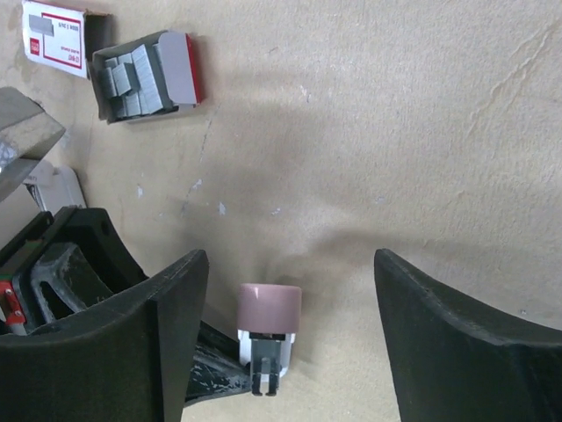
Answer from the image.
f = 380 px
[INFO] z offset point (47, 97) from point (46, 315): 0.140 metres
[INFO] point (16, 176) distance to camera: 0.138 metres
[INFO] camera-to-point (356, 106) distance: 0.162 metres
